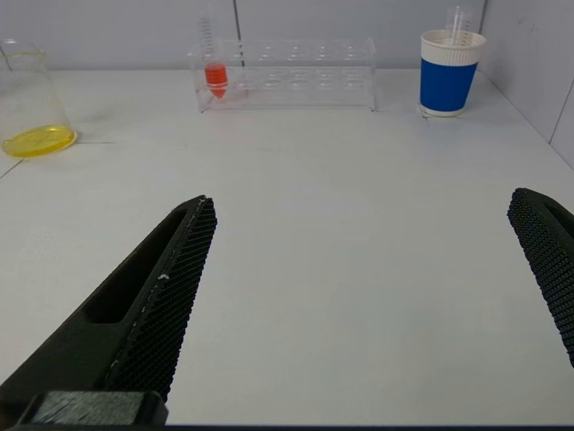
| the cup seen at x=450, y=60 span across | 6 centimetres. |
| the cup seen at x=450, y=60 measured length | 9 centimetres. |
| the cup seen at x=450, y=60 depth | 45 centimetres. |
